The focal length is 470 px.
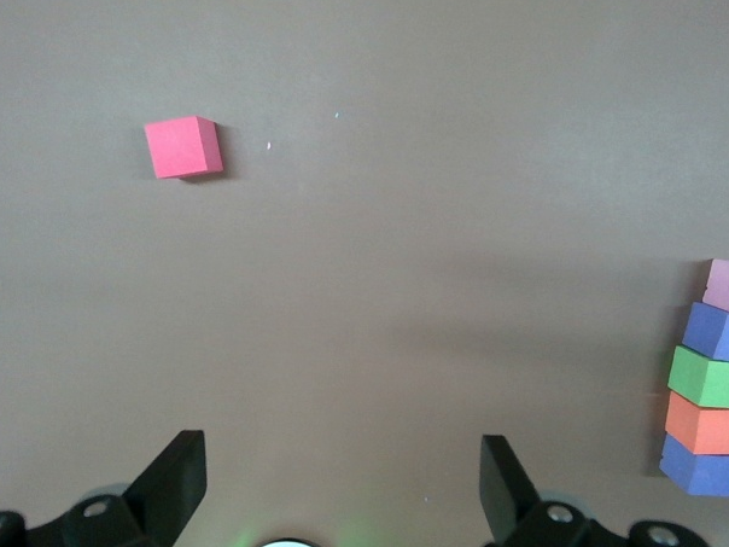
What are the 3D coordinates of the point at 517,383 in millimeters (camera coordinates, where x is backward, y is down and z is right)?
(-633, 150, 209)

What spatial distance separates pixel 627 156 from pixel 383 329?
376 mm

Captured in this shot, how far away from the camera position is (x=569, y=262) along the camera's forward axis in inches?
23.65

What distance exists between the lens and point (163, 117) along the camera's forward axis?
57.3 centimetres

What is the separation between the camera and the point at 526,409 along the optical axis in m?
0.640

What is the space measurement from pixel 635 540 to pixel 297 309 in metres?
0.542

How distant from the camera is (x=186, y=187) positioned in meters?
0.589

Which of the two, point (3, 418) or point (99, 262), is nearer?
point (99, 262)

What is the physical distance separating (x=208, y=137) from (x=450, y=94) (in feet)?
0.954

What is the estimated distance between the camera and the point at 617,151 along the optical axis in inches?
22.57

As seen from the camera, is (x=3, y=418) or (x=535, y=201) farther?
(x=3, y=418)

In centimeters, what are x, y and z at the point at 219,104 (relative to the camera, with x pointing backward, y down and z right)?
(-57.0, -20.4, -17.6)

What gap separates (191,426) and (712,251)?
739 millimetres

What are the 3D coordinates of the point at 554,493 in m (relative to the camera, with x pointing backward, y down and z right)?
(-0.663, 0.319, 0.276)

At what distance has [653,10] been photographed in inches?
21.37

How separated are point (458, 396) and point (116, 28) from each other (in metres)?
0.626

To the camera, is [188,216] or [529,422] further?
[529,422]

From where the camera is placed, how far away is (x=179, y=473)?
0.428 ft

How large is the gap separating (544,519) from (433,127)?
526mm

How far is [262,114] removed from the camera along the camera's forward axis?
57.1cm

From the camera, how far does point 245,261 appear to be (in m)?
0.606
